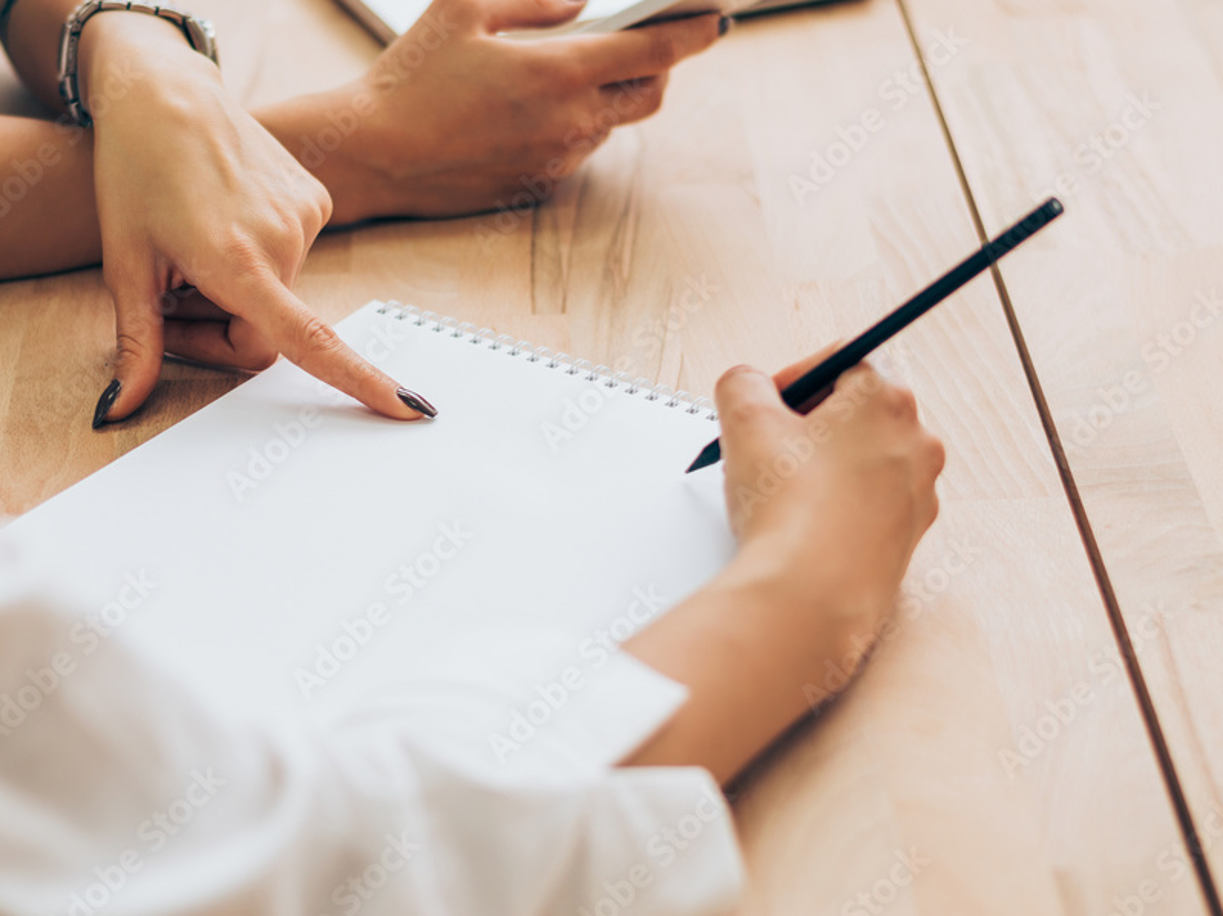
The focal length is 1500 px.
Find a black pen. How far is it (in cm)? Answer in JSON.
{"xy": [897, 320], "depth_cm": 48.2}
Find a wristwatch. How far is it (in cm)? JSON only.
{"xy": [123, 3], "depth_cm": 64.3}
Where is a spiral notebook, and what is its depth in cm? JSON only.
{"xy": [393, 516], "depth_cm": 48.6}
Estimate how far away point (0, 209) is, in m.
0.594
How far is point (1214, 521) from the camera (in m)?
0.486
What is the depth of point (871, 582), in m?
0.449
